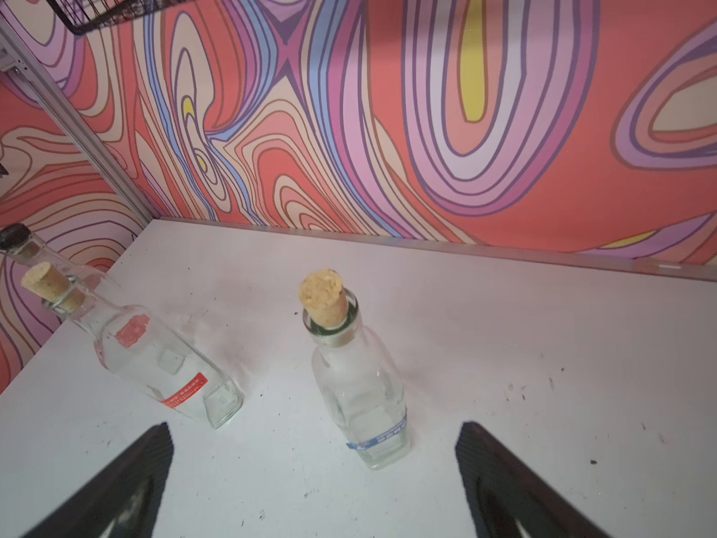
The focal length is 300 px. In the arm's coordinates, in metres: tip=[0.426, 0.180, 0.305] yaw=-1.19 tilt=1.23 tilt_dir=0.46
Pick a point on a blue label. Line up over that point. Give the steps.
Blue label: at (386, 434)
Where the gripper would land: (382, 533)
Offset right in the picture ≈ 0.018 m
Offset up in the picture ≈ 0.049 m
Picture right, in the arm's axes = (cos(yaw), sin(yaw)) = (cos(-1.19), sin(-1.19)) = (0.372, -0.928)
Picture up, in the arm's axes = (-sin(yaw), cos(yaw)) = (0.928, 0.372)
Move = offset right × picture right + offset up × picture up = 0.018 × (0.372, -0.928) + 0.049 × (0.928, 0.372) = (0.052, 0.002) m
Goal = tip + move = (0.426, 0.180) + (0.052, 0.002) = (0.478, 0.182) m
Distance to move = √(0.052² + 0.002²) = 0.052 m
Lined up to begin with (within 0.02 m)? 0.052 ≥ 0.02, so no
